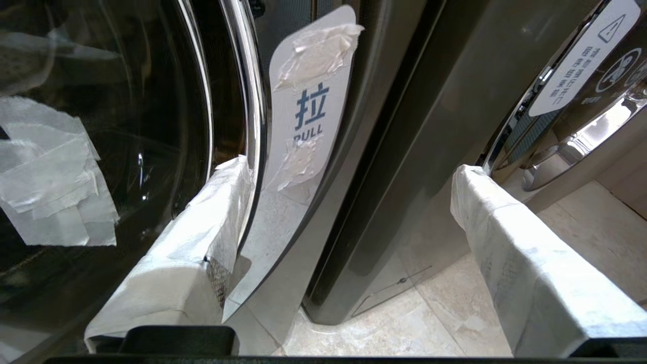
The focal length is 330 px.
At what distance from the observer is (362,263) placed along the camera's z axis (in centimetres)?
46.0

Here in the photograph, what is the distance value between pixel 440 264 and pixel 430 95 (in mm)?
565

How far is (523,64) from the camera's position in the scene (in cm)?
25.2

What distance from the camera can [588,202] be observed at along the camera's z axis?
46.80 inches

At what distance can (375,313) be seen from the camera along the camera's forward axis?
0.72 m

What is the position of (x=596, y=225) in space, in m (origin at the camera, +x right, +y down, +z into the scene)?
(0.928, 0.144, 1.104)

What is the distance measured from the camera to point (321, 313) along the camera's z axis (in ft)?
1.95

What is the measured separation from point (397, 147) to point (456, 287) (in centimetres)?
64.5

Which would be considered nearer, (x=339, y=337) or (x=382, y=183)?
(x=382, y=183)

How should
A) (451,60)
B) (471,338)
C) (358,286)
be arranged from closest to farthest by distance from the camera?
(451,60)
(358,286)
(471,338)

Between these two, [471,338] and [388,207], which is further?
[471,338]

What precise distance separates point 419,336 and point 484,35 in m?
0.66

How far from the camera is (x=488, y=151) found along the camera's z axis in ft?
1.05

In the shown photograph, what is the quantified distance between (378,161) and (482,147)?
10.6cm

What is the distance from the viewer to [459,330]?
0.73 meters

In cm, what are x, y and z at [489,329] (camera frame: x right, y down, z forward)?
(38.4, 33.8, 75.3)

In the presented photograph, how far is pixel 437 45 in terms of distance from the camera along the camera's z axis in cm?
22.7

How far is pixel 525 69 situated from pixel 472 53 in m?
0.06

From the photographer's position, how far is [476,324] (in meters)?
0.76

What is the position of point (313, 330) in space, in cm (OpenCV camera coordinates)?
(-2.1, 29.7, 66.0)

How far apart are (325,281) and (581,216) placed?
1.08 metres

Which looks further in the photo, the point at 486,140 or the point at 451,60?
the point at 486,140

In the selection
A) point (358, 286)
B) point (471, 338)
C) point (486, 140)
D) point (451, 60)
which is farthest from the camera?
point (471, 338)
